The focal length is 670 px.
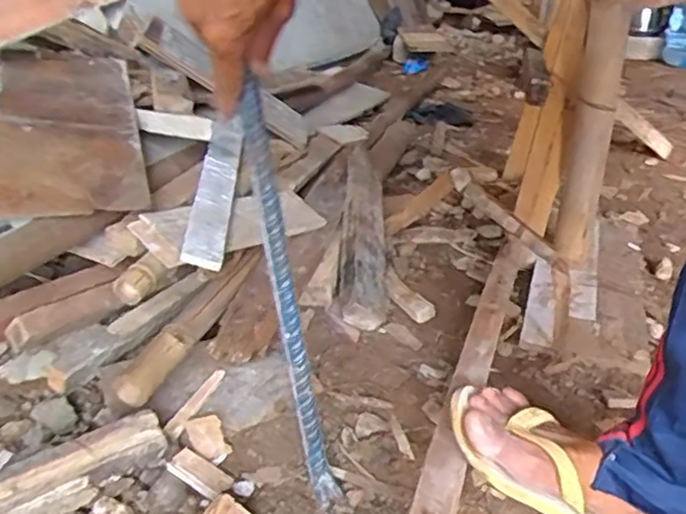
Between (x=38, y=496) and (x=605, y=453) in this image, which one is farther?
(x=38, y=496)

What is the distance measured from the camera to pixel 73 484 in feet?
2.18

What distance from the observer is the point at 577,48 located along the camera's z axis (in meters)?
1.01

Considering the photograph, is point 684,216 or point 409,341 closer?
point 409,341

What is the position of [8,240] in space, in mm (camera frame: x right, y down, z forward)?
(-394, -19, 798)

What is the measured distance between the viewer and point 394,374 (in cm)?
84.8

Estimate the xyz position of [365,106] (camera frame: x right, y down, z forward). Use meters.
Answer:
(0.063, -0.428, 1.893)

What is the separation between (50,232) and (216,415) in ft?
0.98

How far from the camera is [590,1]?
3.191ft

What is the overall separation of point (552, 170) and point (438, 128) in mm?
729

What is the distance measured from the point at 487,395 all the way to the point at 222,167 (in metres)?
0.59

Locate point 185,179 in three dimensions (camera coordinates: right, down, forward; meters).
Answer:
(-0.242, -0.119, 1.032)

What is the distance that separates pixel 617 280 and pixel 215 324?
0.64m

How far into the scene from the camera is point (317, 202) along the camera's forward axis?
45.09 inches

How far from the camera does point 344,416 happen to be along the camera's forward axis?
30.59 inches

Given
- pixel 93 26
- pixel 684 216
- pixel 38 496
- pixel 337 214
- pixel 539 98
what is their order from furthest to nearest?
pixel 93 26 > pixel 684 216 > pixel 337 214 > pixel 539 98 > pixel 38 496

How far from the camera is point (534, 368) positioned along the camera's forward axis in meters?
0.88

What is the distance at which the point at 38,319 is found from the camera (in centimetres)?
84.8

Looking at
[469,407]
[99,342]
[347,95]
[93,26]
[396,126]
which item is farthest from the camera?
[347,95]

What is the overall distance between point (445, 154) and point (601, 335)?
0.74 meters

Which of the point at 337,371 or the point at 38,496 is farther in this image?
the point at 337,371

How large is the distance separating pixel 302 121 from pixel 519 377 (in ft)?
2.50

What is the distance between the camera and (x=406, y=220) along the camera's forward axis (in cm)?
107.7
